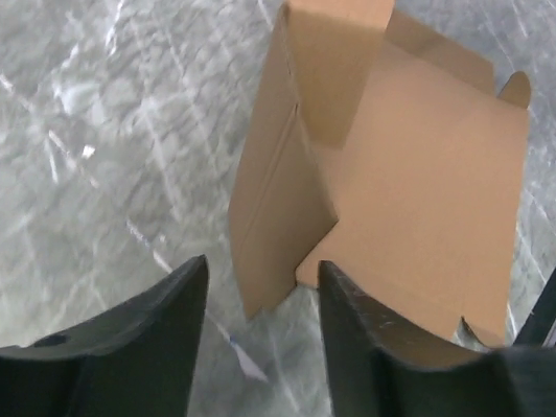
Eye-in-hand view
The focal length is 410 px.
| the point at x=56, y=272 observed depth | 19cm |
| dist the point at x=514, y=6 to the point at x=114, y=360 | 49cm |
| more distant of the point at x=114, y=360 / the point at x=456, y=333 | The point at x=456, y=333 |
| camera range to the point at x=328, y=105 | 13cm |
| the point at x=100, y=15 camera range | 25cm |
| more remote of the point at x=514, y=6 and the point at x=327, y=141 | The point at x=514, y=6 |
